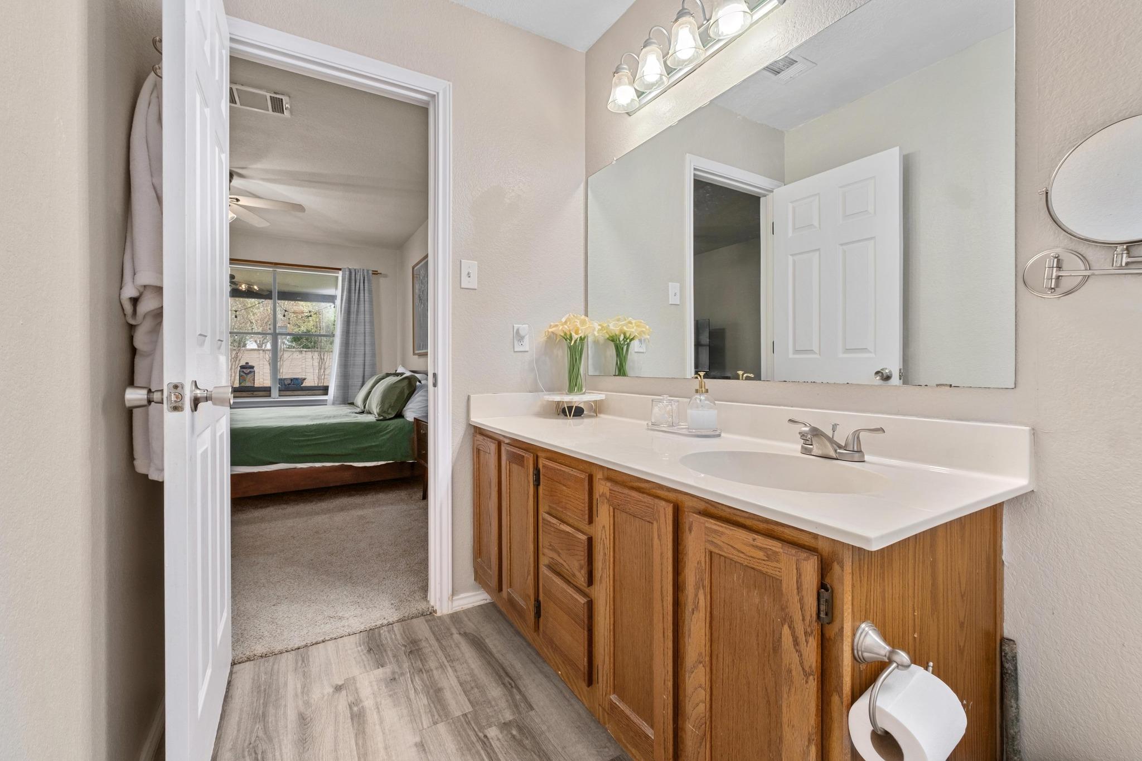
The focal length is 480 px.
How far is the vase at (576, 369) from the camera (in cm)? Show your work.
Opposite edges: (576, 339), (576, 394)
Physical size ≈ 23.5 cm
Size in pixels = 394 - 339 = 55 px
Distance = focal length * physical size / size in pixels = 480 * 23.5 / 55 = 205.1 cm
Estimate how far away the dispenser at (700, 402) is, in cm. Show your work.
Opposite edges: (701, 372), (704, 432)
Physical size ≈ 18.9 cm
Size in pixels = sqrt((704 - 701)^2 + (432 - 372)^2) = 60 px
Distance = focal length * physical size / size in pixels = 480 * 18.9 / 60 = 151.2 cm
